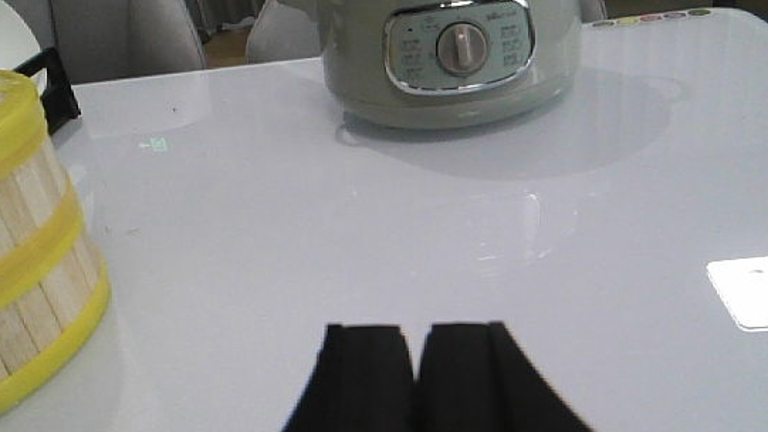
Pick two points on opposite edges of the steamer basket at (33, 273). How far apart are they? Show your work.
Real size ≈ 17.1 cm
Edge pixels: (34, 85), (34, 390)
Apparent size = 390 - 85 = 305 px
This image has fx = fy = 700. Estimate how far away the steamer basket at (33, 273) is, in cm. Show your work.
Depth = focal length × real size / apparent size = 700 × 17.1 / 305 = 39.2 cm
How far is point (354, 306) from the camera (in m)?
0.415
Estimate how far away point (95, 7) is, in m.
0.992
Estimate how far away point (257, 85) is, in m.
0.807
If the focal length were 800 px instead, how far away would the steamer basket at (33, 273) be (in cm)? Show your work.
Depth = focal length × real size / apparent size = 800 × 17.1 / 305 = 44.9 cm
